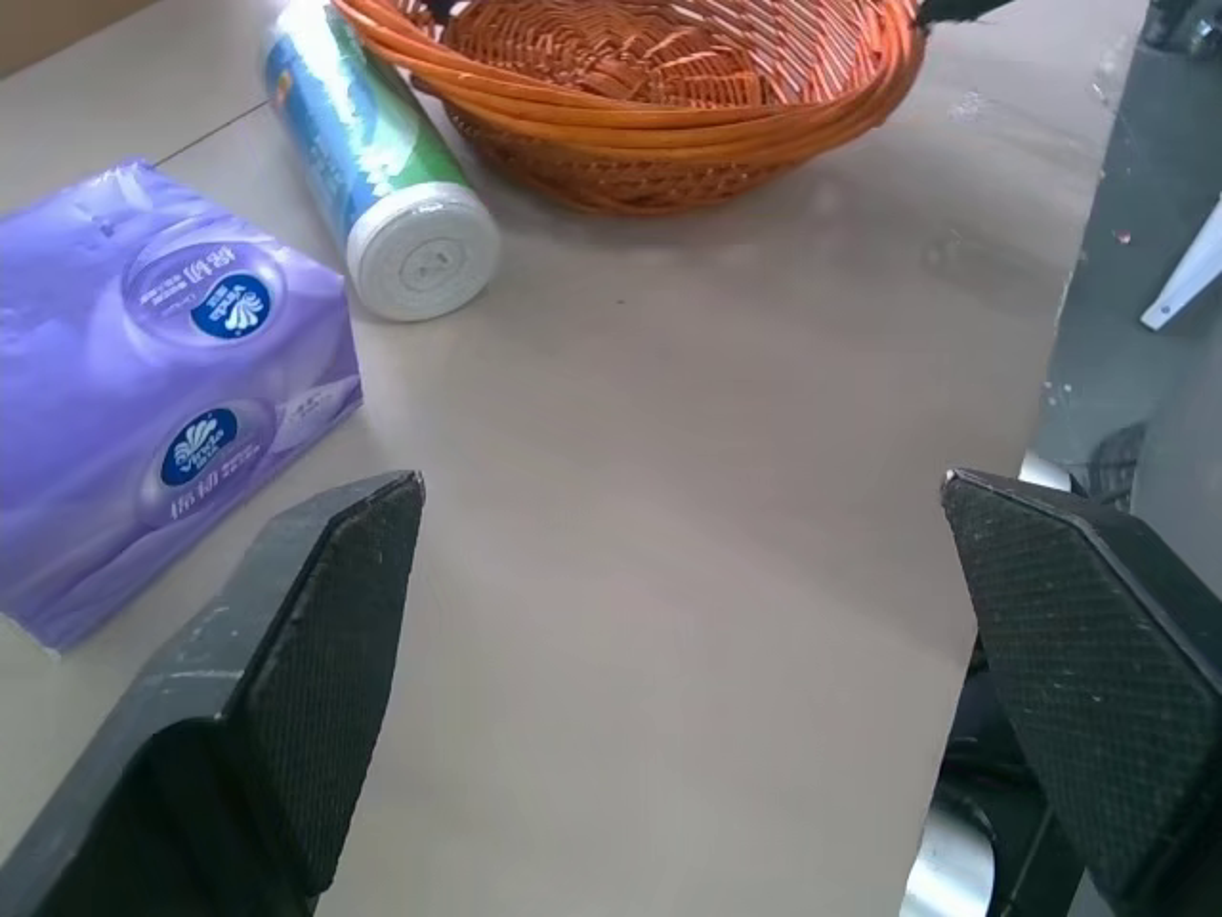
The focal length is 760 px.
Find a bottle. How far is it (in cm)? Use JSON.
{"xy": [382, 165], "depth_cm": 27.0}
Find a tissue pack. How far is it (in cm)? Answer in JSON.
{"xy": [153, 383], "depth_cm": 19.4}
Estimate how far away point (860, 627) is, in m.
0.247
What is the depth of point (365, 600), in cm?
7.9
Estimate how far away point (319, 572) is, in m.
0.070
